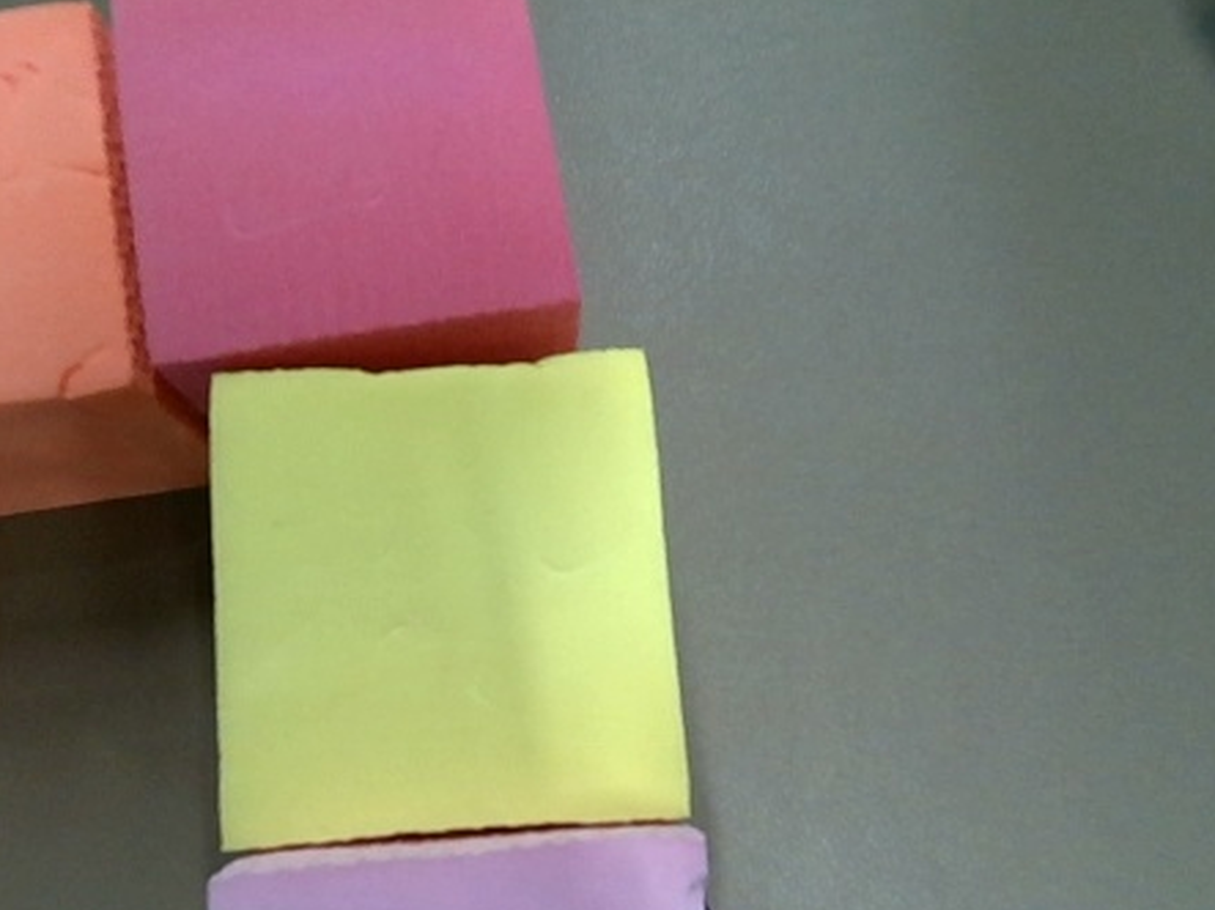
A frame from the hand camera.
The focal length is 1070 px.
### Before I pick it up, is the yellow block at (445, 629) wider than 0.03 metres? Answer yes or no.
yes

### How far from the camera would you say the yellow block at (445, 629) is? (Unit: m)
0.136 metres

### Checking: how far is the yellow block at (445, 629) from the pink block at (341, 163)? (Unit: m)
0.066 metres

